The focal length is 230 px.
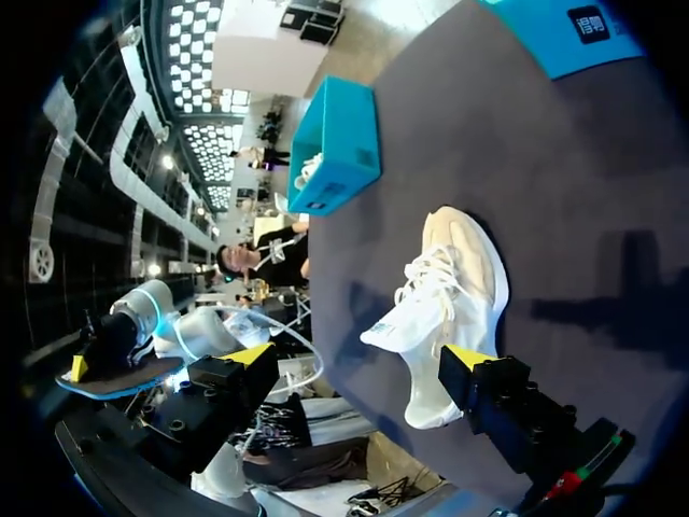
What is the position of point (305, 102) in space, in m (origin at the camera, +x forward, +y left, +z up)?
(4.485, 1.356, 4.036)

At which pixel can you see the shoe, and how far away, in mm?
(443, 312), 214 mm

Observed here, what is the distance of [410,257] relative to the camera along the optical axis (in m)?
0.410

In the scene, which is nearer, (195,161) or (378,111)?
(378,111)

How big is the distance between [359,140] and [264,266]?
4.402 feet

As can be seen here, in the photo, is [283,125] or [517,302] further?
[283,125]

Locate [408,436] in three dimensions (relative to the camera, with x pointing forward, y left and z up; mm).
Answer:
(388, -108, -381)

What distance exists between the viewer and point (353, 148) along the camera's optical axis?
454 millimetres

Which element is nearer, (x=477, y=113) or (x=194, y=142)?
(x=477, y=113)

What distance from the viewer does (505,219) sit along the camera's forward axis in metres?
0.240

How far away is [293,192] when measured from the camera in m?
0.749

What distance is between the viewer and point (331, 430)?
131.9cm

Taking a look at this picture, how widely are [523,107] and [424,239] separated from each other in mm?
242

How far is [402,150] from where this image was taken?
1.362 feet

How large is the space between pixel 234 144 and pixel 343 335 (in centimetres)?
815.6

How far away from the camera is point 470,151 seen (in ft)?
0.903

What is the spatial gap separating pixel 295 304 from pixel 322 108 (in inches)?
94.06

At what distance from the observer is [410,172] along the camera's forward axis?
39.9 cm
